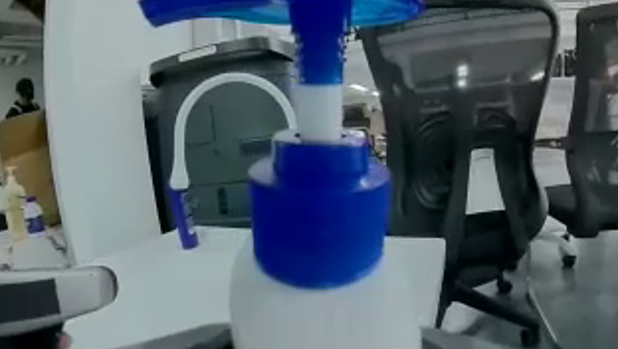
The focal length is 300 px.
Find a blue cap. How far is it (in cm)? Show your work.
Pixel: (321, 197)
Opposite edges: (319, 145), (319, 286)
Size in pixels = 286 - 145 = 141 px
Real size ≈ 3.1 cm
Distance from the camera = focal length · real size / size in pixels = 300 · 3.1 / 141 = 6.6 cm
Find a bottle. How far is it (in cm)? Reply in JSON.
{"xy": [325, 332], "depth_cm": 6.3}
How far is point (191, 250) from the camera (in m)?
0.672
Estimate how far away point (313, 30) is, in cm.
6.0
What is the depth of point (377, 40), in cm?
64.3
